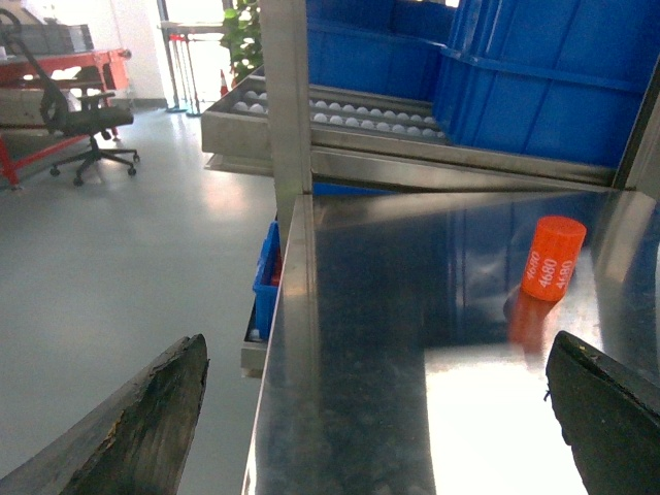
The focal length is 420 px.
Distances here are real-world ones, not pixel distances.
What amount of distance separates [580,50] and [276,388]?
75.9 cm

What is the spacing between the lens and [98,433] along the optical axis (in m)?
0.07

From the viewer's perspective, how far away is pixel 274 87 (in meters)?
0.63

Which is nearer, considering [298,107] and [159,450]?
[159,450]

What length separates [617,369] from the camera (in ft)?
0.27

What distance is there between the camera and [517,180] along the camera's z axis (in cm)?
74.2

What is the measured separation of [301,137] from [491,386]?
0.49 metres

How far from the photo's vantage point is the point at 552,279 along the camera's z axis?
44.0cm

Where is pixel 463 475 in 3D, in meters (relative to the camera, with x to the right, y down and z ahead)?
(0.086, 0.152, 0.280)

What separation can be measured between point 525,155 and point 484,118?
0.10 m

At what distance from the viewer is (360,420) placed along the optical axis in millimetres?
319

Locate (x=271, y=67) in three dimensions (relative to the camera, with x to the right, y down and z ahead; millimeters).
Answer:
(-98, -280, 613)

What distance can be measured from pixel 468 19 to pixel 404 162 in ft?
1.16

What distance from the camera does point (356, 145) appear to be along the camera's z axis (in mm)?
743

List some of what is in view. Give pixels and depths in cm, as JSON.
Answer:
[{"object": "capacitor", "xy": [554, 259], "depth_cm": 42.9}]

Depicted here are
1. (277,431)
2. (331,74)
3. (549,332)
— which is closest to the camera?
(277,431)

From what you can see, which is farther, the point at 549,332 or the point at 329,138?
the point at 329,138

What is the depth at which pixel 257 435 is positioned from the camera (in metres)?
0.31
